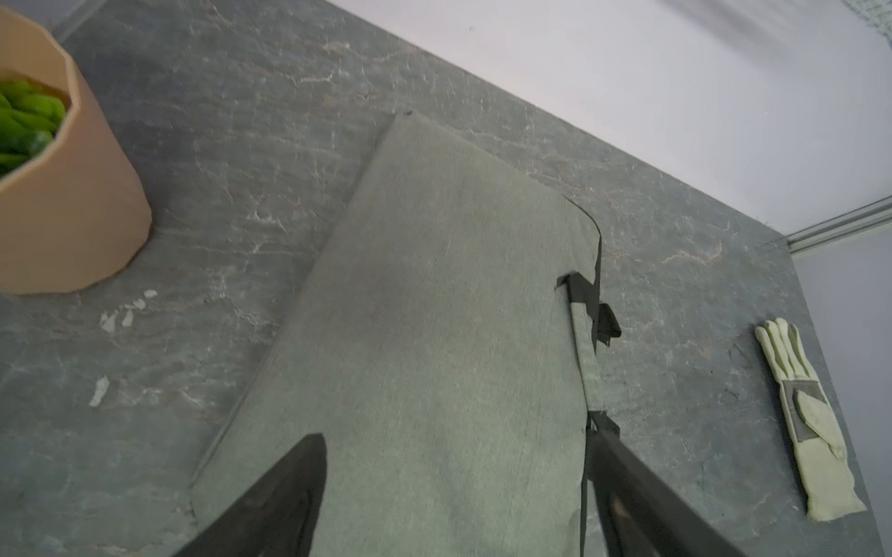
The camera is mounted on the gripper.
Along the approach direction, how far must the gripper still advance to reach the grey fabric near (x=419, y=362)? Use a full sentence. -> The forward offset of the grey fabric near (x=419, y=362) from the gripper's fingertips along the gripper's pointing direction is 13.8 cm.
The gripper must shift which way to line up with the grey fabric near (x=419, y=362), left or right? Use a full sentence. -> Relative to my fingers, the grey fabric near (x=419, y=362) is on my left.
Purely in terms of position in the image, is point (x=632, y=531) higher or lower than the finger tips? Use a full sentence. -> In the image, point (x=632, y=531) appears lower than the finger tips.
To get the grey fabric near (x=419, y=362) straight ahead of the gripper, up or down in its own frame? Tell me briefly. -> It's down.
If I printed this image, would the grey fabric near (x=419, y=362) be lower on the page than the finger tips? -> No.
